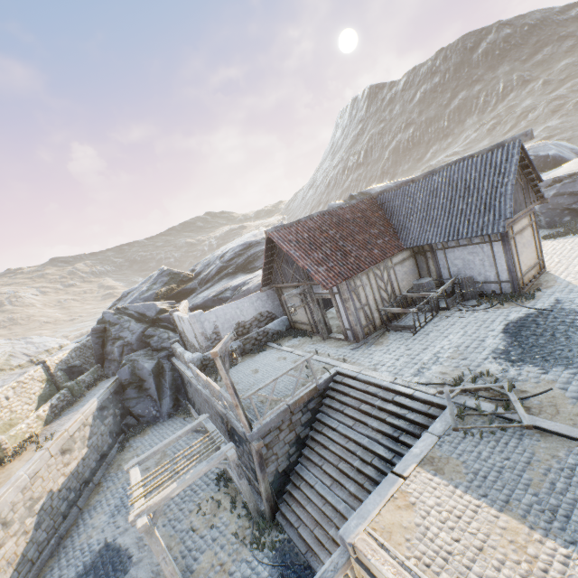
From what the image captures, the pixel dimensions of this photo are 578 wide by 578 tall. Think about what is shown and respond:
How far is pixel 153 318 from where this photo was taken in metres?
23.1

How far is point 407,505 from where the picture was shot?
5555mm

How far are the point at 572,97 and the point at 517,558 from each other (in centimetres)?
7861

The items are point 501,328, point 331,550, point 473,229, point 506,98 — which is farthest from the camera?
point 506,98

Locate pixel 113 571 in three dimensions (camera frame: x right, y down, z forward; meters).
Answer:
(-6.13, 9.85, 10.09)

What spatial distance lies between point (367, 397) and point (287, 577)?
537 centimetres

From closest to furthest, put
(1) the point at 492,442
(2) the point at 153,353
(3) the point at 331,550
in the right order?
(1) the point at 492,442
(3) the point at 331,550
(2) the point at 153,353

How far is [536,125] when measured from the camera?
5288cm

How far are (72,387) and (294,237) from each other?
18328 mm

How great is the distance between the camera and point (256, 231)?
34.9 meters

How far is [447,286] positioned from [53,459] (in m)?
19.8

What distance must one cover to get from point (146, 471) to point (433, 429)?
14.5m

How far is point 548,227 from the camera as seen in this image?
19.4m

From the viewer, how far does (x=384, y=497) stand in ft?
19.2

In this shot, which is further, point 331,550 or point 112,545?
point 112,545

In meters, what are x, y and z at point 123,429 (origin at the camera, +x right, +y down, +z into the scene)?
(-10.94, 9.27, 19.08)

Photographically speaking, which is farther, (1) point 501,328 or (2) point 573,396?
(1) point 501,328

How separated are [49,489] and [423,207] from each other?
844 inches

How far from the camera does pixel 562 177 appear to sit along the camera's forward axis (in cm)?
1959

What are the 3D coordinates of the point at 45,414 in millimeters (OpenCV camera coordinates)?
(-14265, 7331, 16938)

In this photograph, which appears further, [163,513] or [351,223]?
[351,223]

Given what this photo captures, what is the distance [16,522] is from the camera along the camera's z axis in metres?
11.0

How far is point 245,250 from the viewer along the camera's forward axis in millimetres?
31469
